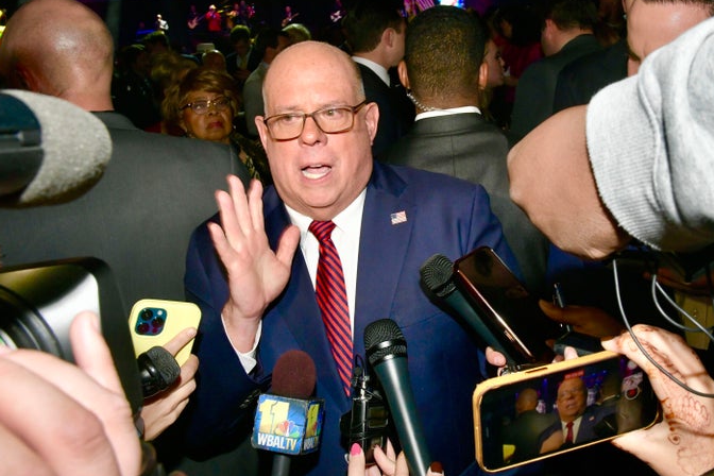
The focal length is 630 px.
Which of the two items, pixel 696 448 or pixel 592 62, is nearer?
pixel 696 448

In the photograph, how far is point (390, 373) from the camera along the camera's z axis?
1.42 meters

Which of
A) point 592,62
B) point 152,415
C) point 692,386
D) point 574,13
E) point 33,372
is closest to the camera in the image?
point 33,372

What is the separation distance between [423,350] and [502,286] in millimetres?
503

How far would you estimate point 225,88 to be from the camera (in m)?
3.93

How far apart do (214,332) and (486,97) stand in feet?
8.89

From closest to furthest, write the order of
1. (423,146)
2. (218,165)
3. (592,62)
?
(218,165) < (423,146) < (592,62)

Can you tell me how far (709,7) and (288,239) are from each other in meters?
1.78

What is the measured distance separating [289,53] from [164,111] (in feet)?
7.12

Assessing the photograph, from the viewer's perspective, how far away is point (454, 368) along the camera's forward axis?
2075 mm

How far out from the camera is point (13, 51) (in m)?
2.30

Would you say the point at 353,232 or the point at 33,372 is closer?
the point at 33,372

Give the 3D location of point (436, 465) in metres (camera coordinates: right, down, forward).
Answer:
(0.17, 0.48, 1.32)

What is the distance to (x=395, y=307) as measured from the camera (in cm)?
204

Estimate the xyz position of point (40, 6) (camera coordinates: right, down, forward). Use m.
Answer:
(-1.15, -0.84, 2.30)

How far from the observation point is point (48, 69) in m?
2.26

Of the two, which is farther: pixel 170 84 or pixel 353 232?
pixel 170 84

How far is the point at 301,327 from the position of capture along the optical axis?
201cm

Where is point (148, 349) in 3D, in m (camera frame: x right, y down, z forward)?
(-0.53, 0.28, 1.59)

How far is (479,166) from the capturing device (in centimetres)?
283

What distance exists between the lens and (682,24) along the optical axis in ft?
7.75

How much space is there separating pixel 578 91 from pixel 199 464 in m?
2.92

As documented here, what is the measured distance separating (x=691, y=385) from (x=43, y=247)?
1905 mm
